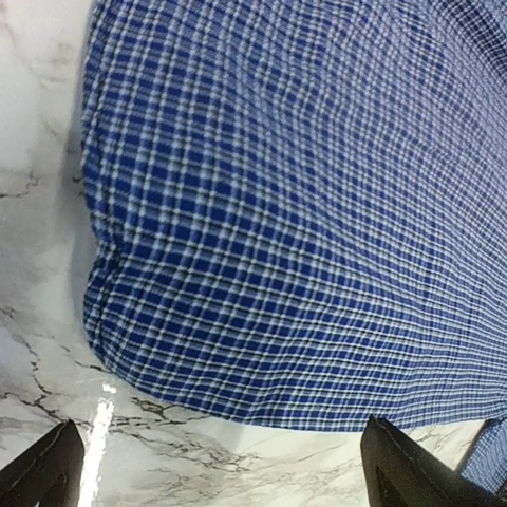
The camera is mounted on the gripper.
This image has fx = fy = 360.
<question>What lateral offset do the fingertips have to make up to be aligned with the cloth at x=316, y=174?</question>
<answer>Right: 34 mm.</answer>
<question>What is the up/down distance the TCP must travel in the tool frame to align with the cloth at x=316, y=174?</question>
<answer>Up: 64 mm.</answer>
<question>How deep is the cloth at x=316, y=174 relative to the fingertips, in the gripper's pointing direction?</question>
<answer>61 mm.</answer>
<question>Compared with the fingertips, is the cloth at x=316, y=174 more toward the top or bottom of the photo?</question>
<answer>Top.</answer>
